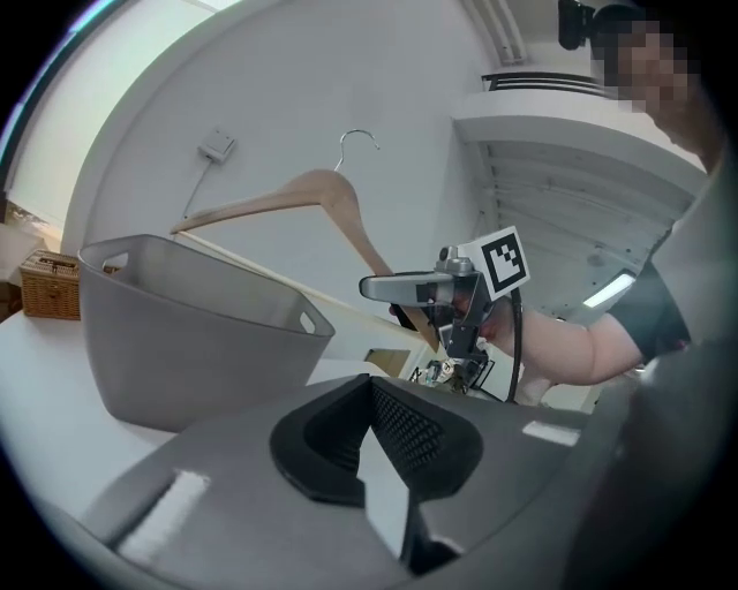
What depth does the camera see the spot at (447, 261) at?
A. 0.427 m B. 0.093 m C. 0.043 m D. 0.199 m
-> D. 0.199 m
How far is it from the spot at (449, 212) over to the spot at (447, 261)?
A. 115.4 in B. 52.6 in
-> B. 52.6 in
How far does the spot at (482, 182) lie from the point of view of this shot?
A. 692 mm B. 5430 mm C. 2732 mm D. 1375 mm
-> D. 1375 mm
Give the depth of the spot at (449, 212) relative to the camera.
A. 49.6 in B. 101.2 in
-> A. 49.6 in
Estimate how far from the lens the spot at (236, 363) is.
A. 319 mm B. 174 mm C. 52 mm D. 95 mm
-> B. 174 mm
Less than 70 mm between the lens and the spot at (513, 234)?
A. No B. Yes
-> A. No
